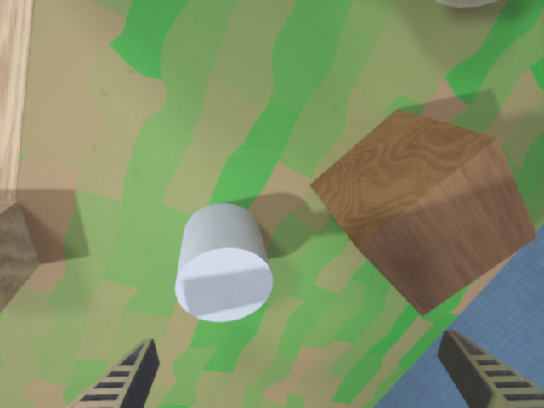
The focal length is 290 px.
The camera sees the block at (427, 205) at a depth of 0.10 meters.
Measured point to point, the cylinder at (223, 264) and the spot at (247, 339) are 0.11 meters apart.
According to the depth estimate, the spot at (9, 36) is 0.10 meters from the camera.
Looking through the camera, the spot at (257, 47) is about 0.12 meters away.
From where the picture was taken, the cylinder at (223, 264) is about 0.11 meters away.
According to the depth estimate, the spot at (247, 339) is 0.20 meters from the camera.
